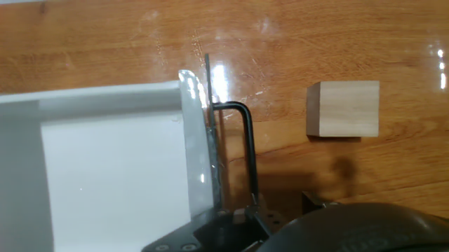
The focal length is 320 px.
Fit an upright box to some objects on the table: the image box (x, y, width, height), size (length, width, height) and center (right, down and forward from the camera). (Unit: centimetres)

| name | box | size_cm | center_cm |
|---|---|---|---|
| wooden cube | [307, 81, 73, 56] | [6.4, 5.7, 5.8] | [12.7, -1.8, 35.6] |

